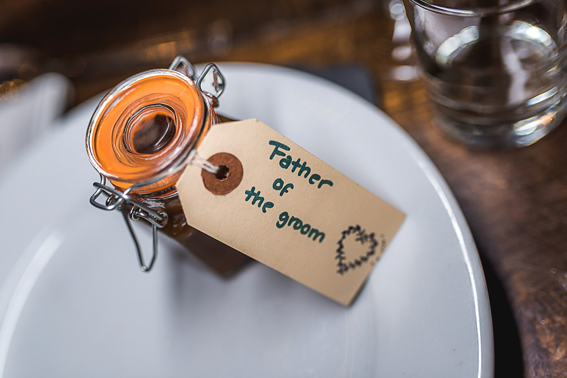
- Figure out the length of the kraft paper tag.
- 7.8 centimeters
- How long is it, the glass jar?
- 8.0 centimeters
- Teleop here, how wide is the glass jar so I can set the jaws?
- 5.0 centimeters
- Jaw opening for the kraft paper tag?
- 4.4 centimeters
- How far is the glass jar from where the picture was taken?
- 28.4 centimeters
